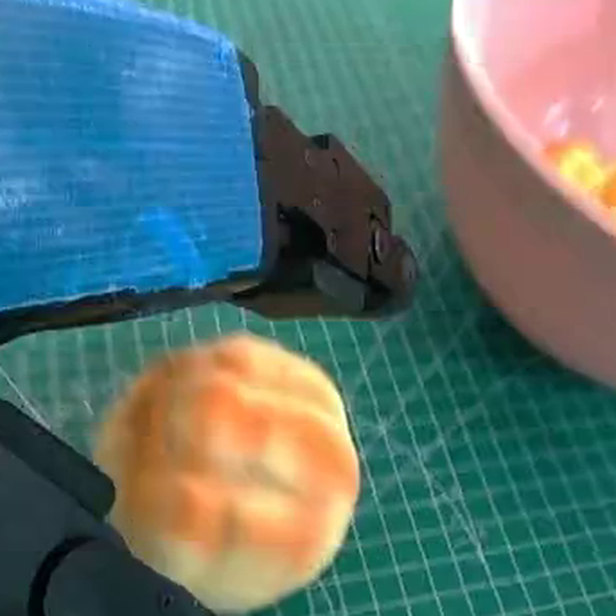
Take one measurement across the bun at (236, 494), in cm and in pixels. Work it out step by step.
Physical span ≈ 5.7 cm
Opposite edges: (195, 343), (267, 605)
Span in pixels = √((267 − 195)² + (605 − 343)²) = 272 px
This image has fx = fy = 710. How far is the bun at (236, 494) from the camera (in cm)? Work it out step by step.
Depth = focal length × physical span / span in pixels = 710 × 5.7 / 272 = 14.9 cm
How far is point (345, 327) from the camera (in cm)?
23.2
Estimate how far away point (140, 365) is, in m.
0.213
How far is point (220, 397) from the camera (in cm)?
14.0
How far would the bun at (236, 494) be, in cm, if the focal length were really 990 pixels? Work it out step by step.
Depth = focal length × physical span / span in pixels = 990 × 5.7 / 272 = 20.7 cm
